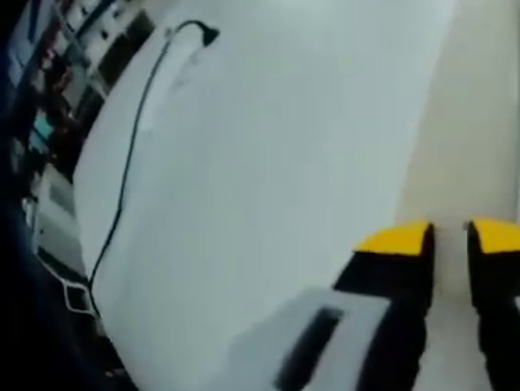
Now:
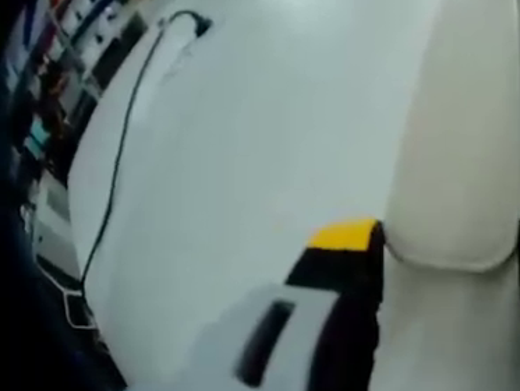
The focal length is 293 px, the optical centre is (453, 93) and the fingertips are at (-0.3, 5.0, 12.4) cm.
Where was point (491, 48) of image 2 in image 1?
[491, 79]
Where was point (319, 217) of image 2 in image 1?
[330, 228]
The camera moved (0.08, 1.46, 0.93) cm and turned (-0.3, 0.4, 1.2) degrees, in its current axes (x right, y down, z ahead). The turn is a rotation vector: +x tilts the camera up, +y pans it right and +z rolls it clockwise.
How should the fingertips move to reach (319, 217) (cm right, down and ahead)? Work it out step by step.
Match in image 1: (330, 228)
Lens distortion: too large to triangulate
Depth ≈ 14.2 cm
Right of the camera ≈ -7.6 cm
Down from the camera ≈ 6.9 cm
From the fingertips = (right, down, depth) - fingertips = (-7.6, 6.9, 14.2) - (-0.3, 5.0, 12.4) = (-7.3, 1.9, 1.8) cm
Would closing now pinch that exact spot? no
